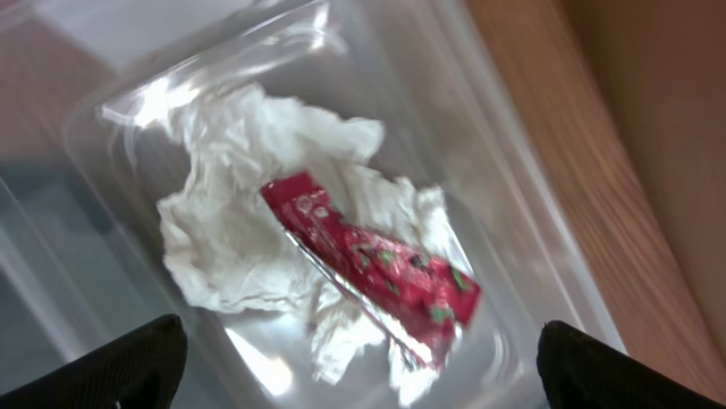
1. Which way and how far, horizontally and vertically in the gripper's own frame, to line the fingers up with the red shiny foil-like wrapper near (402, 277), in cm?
2.2 centimeters to the right, 5.6 centimeters down
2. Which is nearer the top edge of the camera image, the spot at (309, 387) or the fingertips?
the fingertips
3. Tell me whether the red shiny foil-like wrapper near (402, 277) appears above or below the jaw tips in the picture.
above
